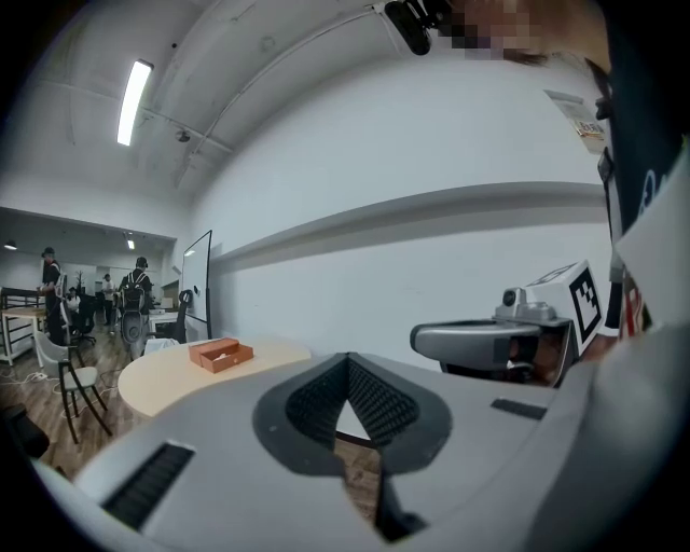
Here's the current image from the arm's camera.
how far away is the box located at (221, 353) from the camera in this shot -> about 65.8 centimeters
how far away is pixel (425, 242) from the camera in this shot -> about 74.0 centimeters
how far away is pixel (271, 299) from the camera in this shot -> about 121.2 centimeters
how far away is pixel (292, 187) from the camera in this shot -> about 99.5 centimeters
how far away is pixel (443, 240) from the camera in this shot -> about 70.1 centimeters
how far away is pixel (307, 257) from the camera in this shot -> about 107.0 centimeters
